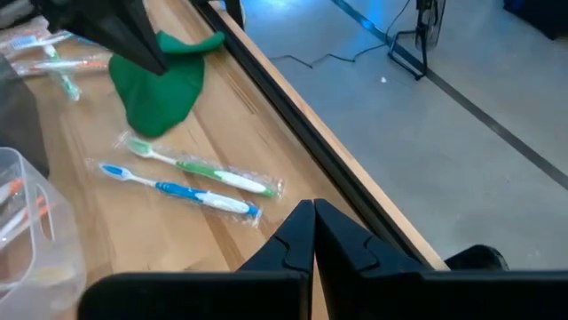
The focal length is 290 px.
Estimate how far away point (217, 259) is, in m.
0.281
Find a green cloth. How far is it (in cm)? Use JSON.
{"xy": [158, 97], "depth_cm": 35.6}
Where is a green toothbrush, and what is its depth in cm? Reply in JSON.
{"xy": [138, 146], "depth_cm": 34.4}
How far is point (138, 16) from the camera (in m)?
0.221
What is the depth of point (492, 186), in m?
1.347
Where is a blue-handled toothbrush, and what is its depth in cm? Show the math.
Position in the image: (214, 200)
Opposite edges: (100, 167), (259, 213)
Apparent span = √((259 - 100)² + (213 - 167)²) = 166 px
Actual span ≈ 18.9 cm
Depth = focal length · actual span / apparent span = 290 · 18.9 / 166 = 33.0 cm
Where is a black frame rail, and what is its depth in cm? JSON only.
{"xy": [367, 208], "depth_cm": 29.9}
